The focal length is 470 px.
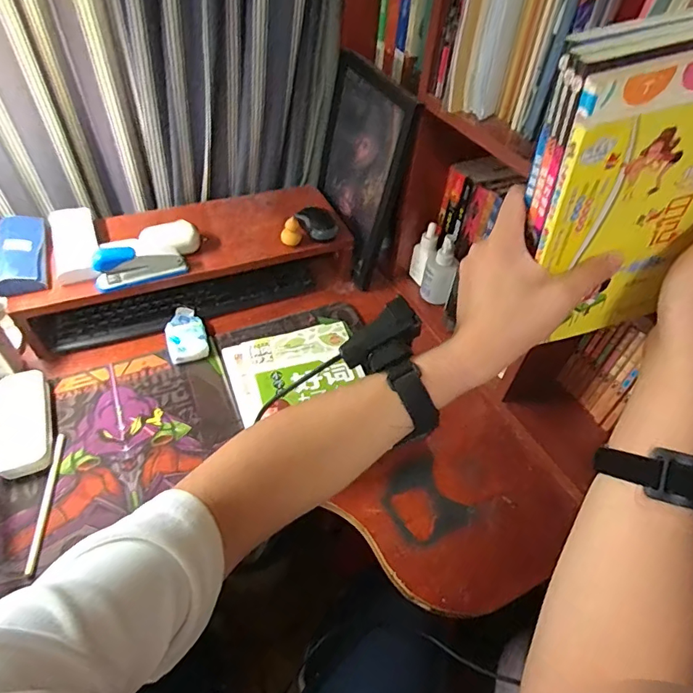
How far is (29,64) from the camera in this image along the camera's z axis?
0.656 meters

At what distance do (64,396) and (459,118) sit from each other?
657 mm

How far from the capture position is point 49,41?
671 millimetres

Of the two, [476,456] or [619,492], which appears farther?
[476,456]

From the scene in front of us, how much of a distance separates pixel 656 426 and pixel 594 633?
150mm

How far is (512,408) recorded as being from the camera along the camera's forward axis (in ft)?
2.282

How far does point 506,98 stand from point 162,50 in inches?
19.29

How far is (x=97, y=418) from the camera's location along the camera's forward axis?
65.0cm

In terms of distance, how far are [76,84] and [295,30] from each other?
1.122ft

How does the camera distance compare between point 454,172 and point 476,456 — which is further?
point 454,172

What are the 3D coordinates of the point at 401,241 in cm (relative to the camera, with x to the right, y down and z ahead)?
(9.6, -18.3, 82.2)

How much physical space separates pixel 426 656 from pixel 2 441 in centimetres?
60.3

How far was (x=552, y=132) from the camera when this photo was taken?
0.322 meters

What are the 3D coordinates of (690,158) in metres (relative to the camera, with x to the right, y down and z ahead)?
(0.237, -0.129, 0.322)

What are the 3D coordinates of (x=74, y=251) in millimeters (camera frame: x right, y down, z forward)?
(-436, -152, 750)

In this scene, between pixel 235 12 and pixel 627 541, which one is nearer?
pixel 627 541

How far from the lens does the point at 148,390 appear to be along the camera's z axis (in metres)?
0.688

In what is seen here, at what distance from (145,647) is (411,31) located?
817 mm

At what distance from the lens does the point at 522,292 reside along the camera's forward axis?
14.22 inches

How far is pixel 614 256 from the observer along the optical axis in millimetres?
371

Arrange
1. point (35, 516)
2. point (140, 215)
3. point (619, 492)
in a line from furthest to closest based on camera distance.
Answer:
1. point (140, 215)
2. point (35, 516)
3. point (619, 492)

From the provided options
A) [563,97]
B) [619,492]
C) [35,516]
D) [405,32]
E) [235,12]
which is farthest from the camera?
[405,32]

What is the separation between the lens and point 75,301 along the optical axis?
0.698 m
